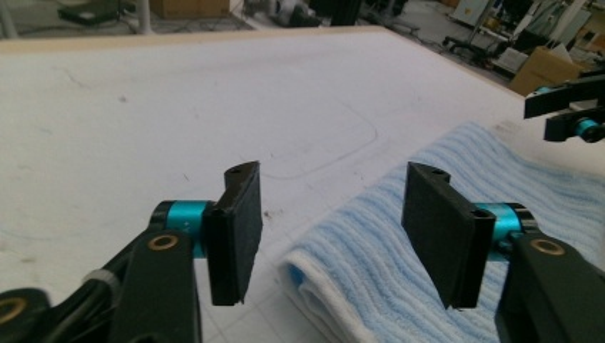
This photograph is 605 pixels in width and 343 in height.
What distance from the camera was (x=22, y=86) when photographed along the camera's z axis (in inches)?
8.95

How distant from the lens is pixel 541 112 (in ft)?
0.998

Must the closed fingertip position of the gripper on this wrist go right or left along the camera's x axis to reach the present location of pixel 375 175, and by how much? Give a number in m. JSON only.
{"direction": "right", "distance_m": 0.049}

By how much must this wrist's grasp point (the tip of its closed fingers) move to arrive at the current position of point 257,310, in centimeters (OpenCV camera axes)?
(-3.1, 5.8, 3.2)

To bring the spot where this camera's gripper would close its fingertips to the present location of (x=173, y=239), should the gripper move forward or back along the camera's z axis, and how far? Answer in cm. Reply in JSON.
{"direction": "back", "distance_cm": 4.7}

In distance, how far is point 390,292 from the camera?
16.7 centimetres

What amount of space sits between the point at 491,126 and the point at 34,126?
0.444 m

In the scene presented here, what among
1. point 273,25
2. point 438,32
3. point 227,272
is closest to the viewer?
point 227,272

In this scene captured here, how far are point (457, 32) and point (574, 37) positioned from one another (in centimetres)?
110.5

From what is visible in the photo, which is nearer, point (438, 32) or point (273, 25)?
point (273, 25)

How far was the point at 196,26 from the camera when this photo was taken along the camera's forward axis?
207.9 cm

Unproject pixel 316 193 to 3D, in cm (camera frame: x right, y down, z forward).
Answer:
(0.9, 1.5, 21.5)

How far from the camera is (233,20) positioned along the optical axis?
7.533 ft

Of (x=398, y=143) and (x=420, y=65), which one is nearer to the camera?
(x=398, y=143)

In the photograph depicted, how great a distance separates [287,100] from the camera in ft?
1.004

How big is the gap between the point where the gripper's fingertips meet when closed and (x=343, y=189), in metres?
0.113

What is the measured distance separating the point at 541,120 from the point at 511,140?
12.8 cm

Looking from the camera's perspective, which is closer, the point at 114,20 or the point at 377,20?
the point at 114,20

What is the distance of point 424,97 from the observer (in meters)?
0.398

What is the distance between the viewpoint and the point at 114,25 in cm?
181.7

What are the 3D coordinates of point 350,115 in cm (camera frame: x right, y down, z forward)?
(4.8, -5.7, 31.3)

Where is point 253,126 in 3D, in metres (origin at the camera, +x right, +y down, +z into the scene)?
(-0.041, -0.038, 0.259)

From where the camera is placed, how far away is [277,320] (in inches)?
5.68

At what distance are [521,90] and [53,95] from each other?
3.273m

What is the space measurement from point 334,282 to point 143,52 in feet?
0.975

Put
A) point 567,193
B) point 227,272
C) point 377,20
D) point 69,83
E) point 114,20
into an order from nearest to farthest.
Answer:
point 227,272, point 69,83, point 567,193, point 114,20, point 377,20

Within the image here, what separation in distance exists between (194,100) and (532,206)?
0.304 metres
